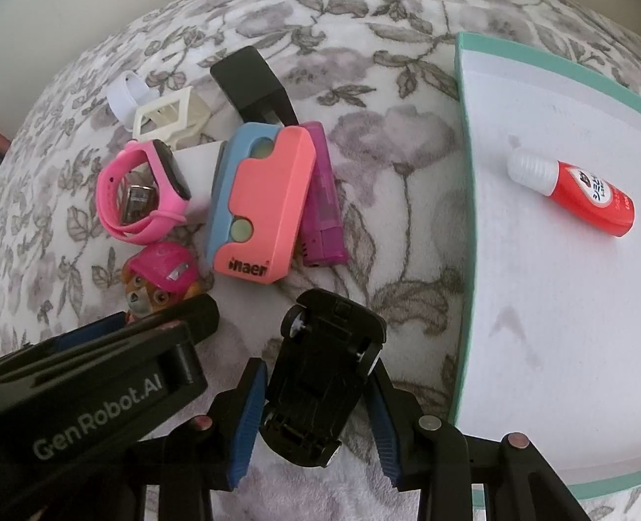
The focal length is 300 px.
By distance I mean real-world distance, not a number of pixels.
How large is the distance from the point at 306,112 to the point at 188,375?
0.158 metres

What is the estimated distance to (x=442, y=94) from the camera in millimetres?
153

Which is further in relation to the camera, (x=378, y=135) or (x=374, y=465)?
(x=378, y=135)

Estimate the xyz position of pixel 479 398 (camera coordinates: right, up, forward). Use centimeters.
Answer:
(6.7, -5.6, 10.5)

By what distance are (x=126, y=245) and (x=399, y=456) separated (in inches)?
7.63

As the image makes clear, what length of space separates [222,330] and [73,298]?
0.144 metres

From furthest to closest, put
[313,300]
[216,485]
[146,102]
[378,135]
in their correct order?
[146,102]
[378,135]
[313,300]
[216,485]

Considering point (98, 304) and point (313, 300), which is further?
point (98, 304)

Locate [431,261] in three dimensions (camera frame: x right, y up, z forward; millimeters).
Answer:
(49, 0, 129)

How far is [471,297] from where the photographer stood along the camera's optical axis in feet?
0.310

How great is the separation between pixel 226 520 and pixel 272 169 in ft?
0.578

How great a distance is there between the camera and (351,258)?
0.137 m

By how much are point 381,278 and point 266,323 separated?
0.183 ft

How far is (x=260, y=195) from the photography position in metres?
0.124

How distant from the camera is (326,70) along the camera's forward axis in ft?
0.578

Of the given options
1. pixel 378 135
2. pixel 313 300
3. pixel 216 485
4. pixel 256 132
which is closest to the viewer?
pixel 216 485

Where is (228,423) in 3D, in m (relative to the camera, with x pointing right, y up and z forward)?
(-0.025, -0.044, 0.072)

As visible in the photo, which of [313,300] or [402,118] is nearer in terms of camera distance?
[313,300]

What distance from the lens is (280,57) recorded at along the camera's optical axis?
0.191 meters

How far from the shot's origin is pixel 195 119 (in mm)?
172

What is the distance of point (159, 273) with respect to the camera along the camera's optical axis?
0.121 meters

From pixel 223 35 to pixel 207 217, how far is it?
20.6 cm

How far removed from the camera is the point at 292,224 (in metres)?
0.127
